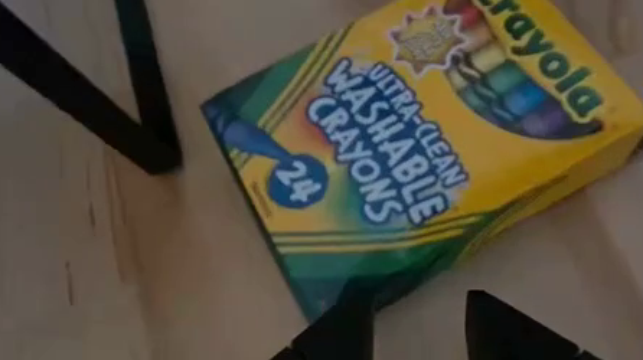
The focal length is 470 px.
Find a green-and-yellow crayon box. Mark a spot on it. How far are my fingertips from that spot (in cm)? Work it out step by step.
Where the fingertips would meet: at (428, 316), depth: about 11.0 cm
Green-and-yellow crayon box: at (450, 114), depth: about 12.3 cm
Ahead = object depth - fingertip depth = 12.3 - 11.0 = 1.3 cm
Right of the fingertips: about 0.7 cm
Down from the fingertips: about -5.1 cm
Distance = sqrt(ahead^2 + right^2 + down^2) = sqrt(1.3^2 + 0.7^2 + (-5.1)^2) = 5.3 cm
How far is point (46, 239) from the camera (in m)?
0.143
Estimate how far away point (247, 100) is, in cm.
12.9
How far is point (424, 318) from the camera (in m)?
0.126
